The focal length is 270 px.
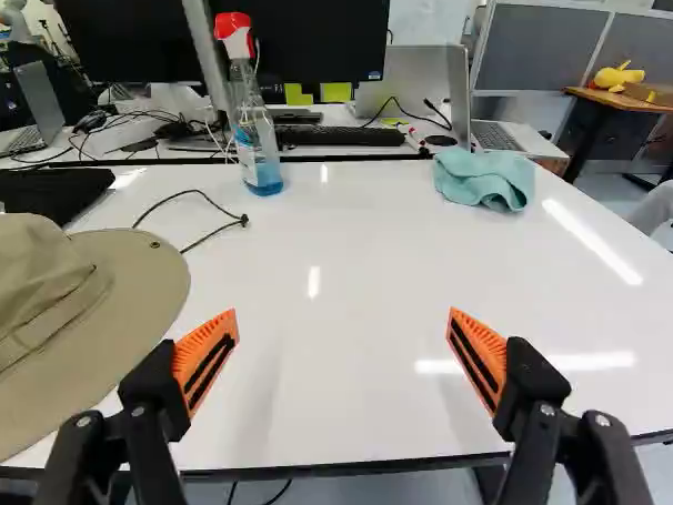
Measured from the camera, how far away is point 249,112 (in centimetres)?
42.8

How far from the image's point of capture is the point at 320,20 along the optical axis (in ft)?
1.95

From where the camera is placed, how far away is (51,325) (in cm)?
22.6

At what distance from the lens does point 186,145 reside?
0.66 m

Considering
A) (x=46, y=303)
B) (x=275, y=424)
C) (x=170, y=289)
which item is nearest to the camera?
(x=275, y=424)

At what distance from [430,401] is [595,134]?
2803mm

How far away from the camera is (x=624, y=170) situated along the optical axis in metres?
2.40

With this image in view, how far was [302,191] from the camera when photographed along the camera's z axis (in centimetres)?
52.9

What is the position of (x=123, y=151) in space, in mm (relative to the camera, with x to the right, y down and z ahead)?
(-507, -241, 634)

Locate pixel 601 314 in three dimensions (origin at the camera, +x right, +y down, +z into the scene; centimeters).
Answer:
(29.6, 7.0, 28.7)

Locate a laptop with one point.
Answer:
(495, 135)

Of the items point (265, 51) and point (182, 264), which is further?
point (265, 51)

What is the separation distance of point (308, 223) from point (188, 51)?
0.48 m

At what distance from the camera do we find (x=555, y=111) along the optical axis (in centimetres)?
219.8

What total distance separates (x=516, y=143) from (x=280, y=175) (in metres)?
0.63

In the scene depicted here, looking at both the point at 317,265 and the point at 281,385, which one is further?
the point at 317,265

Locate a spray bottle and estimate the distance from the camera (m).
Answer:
(260, 149), 0.458 m

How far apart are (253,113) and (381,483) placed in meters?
0.95

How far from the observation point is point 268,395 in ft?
0.71
